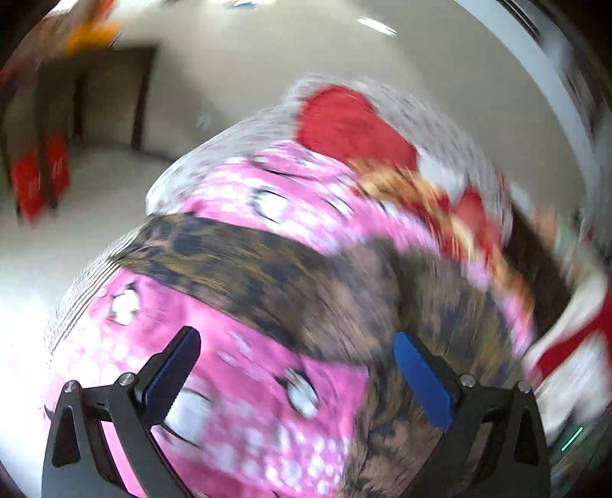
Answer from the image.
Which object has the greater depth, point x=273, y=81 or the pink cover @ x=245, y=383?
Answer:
point x=273, y=81
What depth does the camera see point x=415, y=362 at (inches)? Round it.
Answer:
3 inches
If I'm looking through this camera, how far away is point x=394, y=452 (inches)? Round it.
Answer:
7 inches
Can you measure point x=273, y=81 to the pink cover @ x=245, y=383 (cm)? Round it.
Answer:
129 centimetres
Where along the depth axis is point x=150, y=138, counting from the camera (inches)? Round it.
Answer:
49 inches
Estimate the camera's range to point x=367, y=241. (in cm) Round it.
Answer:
24 centimetres
